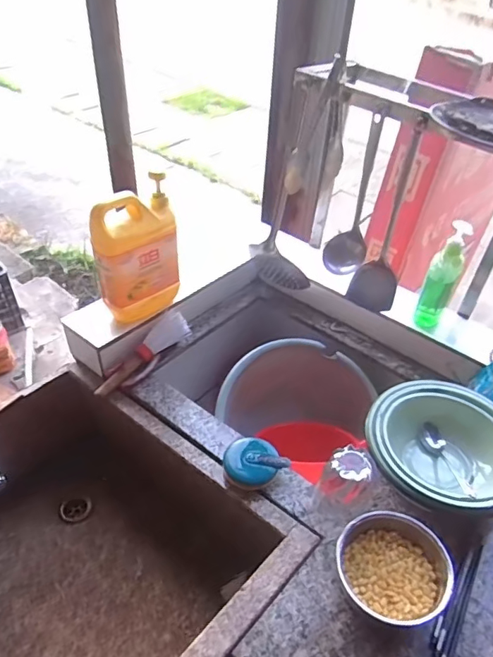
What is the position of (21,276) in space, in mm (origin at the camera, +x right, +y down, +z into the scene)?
(-1078, -235, 2507)

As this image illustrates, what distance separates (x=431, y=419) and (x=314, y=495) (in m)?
0.239

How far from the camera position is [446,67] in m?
1.217

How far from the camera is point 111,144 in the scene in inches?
45.80

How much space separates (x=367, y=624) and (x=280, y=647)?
117 millimetres

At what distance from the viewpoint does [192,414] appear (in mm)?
862

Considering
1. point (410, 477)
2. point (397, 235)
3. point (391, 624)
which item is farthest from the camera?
point (397, 235)

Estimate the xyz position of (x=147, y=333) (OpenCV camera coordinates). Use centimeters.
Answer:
(-17.9, 1.4, 93.0)

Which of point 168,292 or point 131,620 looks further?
point 168,292

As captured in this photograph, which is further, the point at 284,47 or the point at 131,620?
the point at 284,47

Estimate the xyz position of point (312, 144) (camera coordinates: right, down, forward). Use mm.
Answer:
(117, -318, 917)

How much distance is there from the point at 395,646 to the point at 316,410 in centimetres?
61.7

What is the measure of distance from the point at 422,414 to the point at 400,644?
35.7 centimetres

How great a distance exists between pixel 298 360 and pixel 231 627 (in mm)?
659

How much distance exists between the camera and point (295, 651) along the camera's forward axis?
580 millimetres

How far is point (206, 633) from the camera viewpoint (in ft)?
1.927

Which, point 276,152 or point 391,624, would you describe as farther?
point 276,152

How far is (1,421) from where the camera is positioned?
0.902 metres

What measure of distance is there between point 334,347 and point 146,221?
0.445 m

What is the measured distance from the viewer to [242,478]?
0.753 meters

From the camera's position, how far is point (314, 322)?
41.90 inches

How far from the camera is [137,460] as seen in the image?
980 mm

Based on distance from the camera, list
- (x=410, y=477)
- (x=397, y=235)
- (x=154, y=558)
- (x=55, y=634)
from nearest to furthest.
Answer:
(x=410, y=477) → (x=55, y=634) → (x=154, y=558) → (x=397, y=235)
